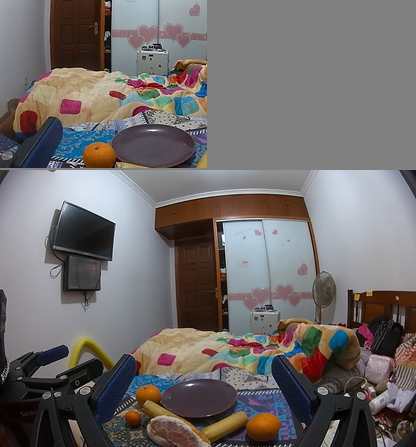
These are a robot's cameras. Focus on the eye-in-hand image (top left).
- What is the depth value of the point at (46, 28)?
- 2.78 metres.
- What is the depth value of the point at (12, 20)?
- 1.73 metres.
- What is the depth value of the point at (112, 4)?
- 2.13 metres.
